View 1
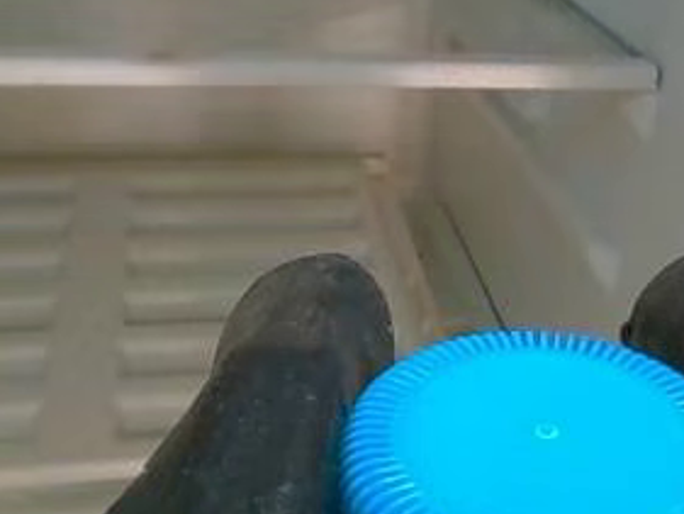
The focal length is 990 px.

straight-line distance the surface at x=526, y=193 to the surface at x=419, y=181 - 14.7 centimeters
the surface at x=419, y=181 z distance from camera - 59.2 centimeters
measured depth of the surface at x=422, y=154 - 60.6 centimeters
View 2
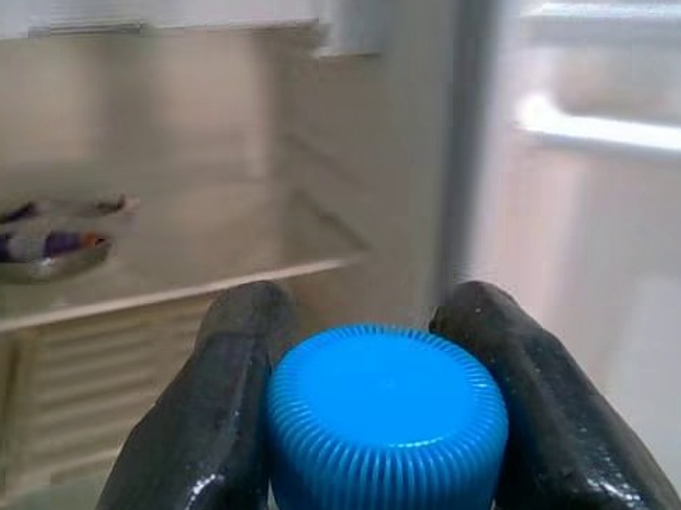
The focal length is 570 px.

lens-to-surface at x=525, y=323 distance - 8.2 centimeters
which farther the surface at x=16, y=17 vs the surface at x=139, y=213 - the surface at x=139, y=213
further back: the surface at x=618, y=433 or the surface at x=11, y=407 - the surface at x=11, y=407
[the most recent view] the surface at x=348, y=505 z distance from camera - 6.2 centimeters
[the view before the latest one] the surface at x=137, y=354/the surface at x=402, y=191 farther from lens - the surface at x=402, y=191
